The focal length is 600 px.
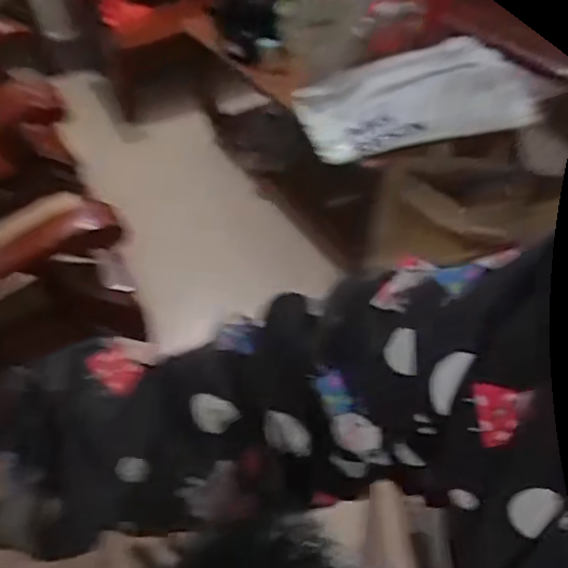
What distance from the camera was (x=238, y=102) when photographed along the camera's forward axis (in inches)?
106.49

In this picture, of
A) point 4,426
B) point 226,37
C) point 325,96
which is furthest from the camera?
point 226,37

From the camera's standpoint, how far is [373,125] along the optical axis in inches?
56.40

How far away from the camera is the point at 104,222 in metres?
1.199

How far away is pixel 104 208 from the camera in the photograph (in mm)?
1257

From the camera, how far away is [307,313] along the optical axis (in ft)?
1.236

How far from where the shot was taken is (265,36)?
191.9 cm

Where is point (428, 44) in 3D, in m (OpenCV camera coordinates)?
(0.401, -0.665, 1.670)

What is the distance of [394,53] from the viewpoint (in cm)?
163.2

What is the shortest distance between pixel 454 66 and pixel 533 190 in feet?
1.283

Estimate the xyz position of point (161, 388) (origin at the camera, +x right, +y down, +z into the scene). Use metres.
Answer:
(-0.069, 0.059, 0.339)

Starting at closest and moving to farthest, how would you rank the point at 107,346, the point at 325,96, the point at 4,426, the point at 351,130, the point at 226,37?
the point at 4,426
the point at 107,346
the point at 351,130
the point at 325,96
the point at 226,37

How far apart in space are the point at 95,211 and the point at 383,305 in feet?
3.282

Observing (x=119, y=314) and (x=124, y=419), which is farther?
(x=119, y=314)

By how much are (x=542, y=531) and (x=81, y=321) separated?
1.303 m

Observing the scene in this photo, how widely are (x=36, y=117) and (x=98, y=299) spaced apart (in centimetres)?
72.6

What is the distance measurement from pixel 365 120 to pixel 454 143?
0.218 meters

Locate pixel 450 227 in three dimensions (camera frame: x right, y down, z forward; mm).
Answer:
(428, -145, 1540)

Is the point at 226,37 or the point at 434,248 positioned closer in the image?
the point at 434,248

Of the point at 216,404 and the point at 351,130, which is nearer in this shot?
the point at 216,404

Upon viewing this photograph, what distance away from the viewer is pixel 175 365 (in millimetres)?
344

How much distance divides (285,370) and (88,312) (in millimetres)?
1174

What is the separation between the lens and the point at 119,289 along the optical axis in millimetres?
1383
